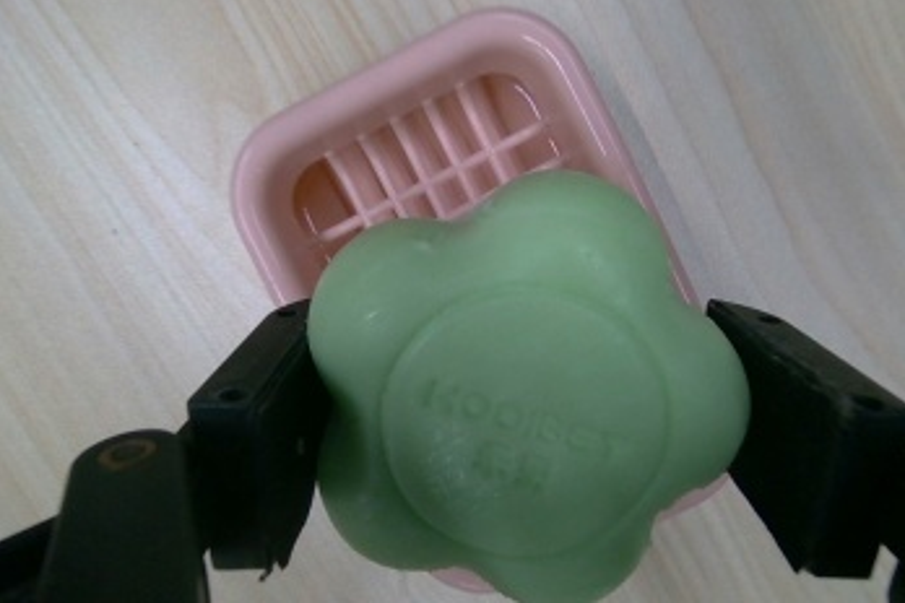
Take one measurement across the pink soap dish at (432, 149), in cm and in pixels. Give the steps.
Physical span ≈ 8.4 cm
Opposite edges: (232, 190), (605, 109)
Span in pixels = √((605 - 232)² + (190 - 109)²) = 382 px
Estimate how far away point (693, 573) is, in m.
0.164
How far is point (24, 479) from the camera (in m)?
0.167
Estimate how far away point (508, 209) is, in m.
0.070
